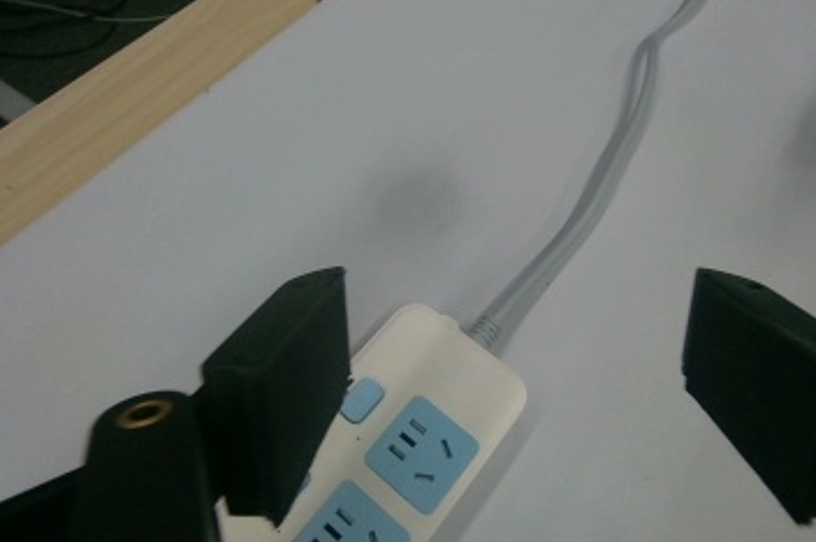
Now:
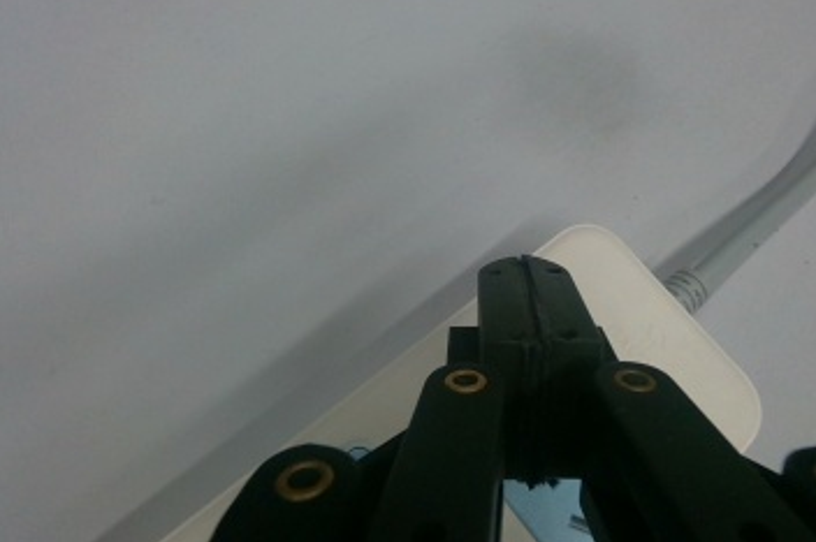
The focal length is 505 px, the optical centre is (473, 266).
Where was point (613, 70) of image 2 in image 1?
[440, 187]
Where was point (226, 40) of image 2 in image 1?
[182, 230]
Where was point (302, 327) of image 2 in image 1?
hidden
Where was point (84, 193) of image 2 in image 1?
[111, 350]
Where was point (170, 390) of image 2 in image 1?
hidden
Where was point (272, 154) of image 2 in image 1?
[223, 298]
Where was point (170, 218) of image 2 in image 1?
[167, 354]
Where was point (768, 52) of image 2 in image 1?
[548, 147]
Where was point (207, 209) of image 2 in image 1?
[189, 343]
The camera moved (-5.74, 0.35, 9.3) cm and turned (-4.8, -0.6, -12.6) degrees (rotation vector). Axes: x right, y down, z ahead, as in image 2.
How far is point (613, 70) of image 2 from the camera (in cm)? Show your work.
Same point in image 1: (440, 187)
Lens distortion: small
Corrected for the turn = (440, 187) rotated by (4.8, 0.6, 12.6) degrees = (468, 139)
Disparity in x = 468 - 613 = -145 px
Pixels from centre = 468 - 473 = -5 px
Depth = (focal length * move right - pixels from centre * move ahead) / disparity = (505 * (-5.74) - (-5) * 9.3) / (-145) = (-2898.7 - (-46.5)) / (-145) = -2852.2 / (-145) = 19.7 cm
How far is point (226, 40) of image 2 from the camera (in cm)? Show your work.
Same point in image 1: (182, 230)
Lens distortion: small
Corrected for the turn = (182, 230) rotated by (4.8, 0.6, 12.6) degrees = (204, 125)
Disparity in y = 125 - 40 = 85 px
Pixels from centre = 125 - 266 = -141 px
Depth = (focal length * move down - pixels from centre * move ahead) / disparity = (505 * 0.35 - (-141) * 9.3) / 85 = (176.75 - (-1311.3)) / 85 = 1488.05 / 85 = 17.5 cm
